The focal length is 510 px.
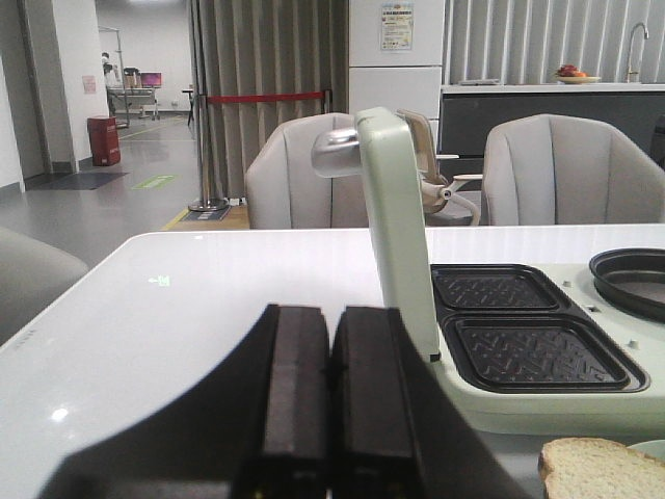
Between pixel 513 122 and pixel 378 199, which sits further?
pixel 513 122

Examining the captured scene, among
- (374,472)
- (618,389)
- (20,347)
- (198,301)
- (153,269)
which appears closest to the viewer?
(374,472)

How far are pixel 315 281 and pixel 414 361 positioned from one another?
0.625 meters

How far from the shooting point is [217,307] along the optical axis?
2.090 ft

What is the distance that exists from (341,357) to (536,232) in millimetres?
901

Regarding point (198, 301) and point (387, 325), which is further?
point (198, 301)

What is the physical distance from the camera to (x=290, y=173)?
148.6 centimetres

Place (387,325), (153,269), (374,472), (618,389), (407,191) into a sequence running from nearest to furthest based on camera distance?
1. (374,472)
2. (387,325)
3. (407,191)
4. (618,389)
5. (153,269)

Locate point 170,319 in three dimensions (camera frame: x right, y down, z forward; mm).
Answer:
(-193, 111, 607)

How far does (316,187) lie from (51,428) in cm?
114.0

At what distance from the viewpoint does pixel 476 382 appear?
375 mm

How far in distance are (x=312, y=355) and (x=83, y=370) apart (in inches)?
19.17

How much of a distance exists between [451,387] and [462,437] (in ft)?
1.041

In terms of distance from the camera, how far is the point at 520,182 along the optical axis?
1.377 m

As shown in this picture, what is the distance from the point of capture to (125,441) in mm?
68

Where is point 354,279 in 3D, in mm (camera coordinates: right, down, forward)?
(30, 75, 722)

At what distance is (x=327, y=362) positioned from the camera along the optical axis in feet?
0.312

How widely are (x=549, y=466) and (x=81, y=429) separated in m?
0.353

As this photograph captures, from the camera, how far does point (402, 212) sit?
0.323m

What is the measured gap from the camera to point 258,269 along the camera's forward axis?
2.497 ft

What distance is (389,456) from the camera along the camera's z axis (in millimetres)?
70

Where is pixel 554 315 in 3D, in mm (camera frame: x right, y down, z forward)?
(205, 83, 477)

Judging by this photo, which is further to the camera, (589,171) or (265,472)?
(589,171)
